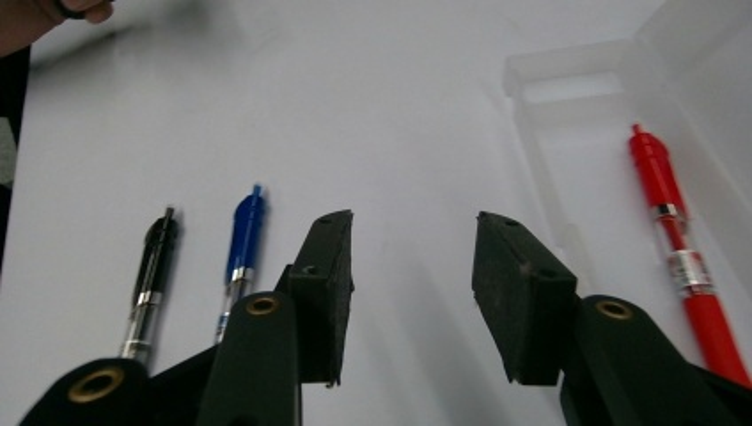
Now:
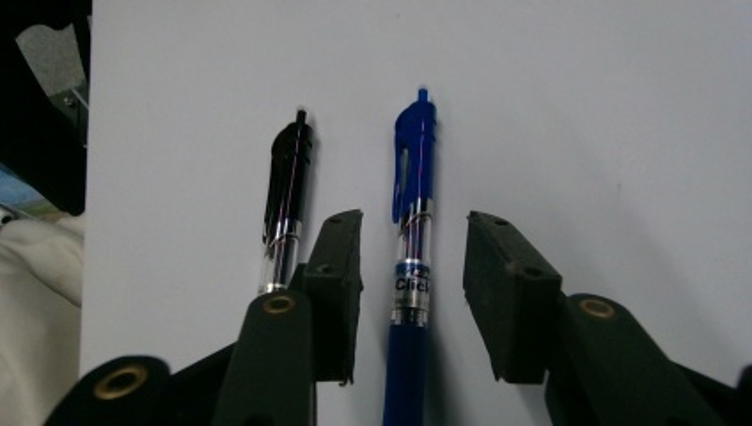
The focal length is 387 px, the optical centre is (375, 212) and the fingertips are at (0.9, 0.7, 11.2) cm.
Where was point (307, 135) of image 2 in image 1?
[171, 227]
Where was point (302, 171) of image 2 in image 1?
[165, 255]
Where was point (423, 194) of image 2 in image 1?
[246, 263]
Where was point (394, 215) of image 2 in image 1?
[225, 279]
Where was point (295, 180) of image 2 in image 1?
[158, 262]
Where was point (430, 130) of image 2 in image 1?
[257, 215]
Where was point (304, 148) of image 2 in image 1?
[168, 237]
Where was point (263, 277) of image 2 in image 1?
[125, 336]
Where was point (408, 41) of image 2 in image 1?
[258, 147]
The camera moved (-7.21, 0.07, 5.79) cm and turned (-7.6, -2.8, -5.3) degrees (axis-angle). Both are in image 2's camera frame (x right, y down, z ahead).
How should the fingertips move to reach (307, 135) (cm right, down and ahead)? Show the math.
Same point in image 1: (171, 227)
Lens distortion: small
Corrected for the turn = (171, 227) rotated by (7.6, 2.8, 5.3) degrees = (195, 158)
Parallax in x = 195 - 307 = -112 px
Pixels from centre = 195 - 375 = -180 px
Depth = (focal length × move right - pixels from centre × move ahead) / parallax = (387 × (-7.21) - (-180) × 5.79) / (-112) = (-2790.27 - (-1042.2)) / (-112) = -1748.07 / (-112) = 15.6 cm
Right of the camera = (x - centre x) × depth / focal length = (307 - 375) × 15.6 / 387 = -2.7 cm
Down from the camera = (y - centre y) × depth / focal length = (135 - 212) × 15.6 / 387 = -3.1 cm
Offset = (right, down, depth) - fingertips = (-2.7, -3.1, 15.6) - (0.9, 0.7, 11.2) = (-3.6, -3.8, 4.4) cm
Would closing now pinch that exact spot? no
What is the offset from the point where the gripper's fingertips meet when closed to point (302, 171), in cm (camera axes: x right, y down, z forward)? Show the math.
Same point in image 1: (165, 255)
Lens distortion: small
Corrected for the turn = (165, 255) rotated by (7.6, 2.8, 5.3) degrees = (189, 185)
Parallax in x = 189 - 302 = -113 px
Pixels from centre = 189 - 375 = -186 px
Depth = (focal length × move right - pixels from centre × move ahead) / parallax = (387 × (-7.21) - (-186) × 5.79) / (-113) = (-2790.27 - (-1076.94)) / (-113) = -1713.33 / (-113) = 15.2 cm
Right of the camera = (x - centre x) × depth / focal length = (302 - 375) × 15.2 / 387 = -2.9 cm
Down from the camera = (y - centre y) × depth / focal length = (171 - 212) × 15.2 / 387 = -1.6 cm
Offset = (right, down, depth) - fingertips = (-2.9, -1.6, 15.2) - (0.9, 0.7, 11.2) = (-3.8, -2.3, 4.0) cm
Would closing now pinch that exact spot? no
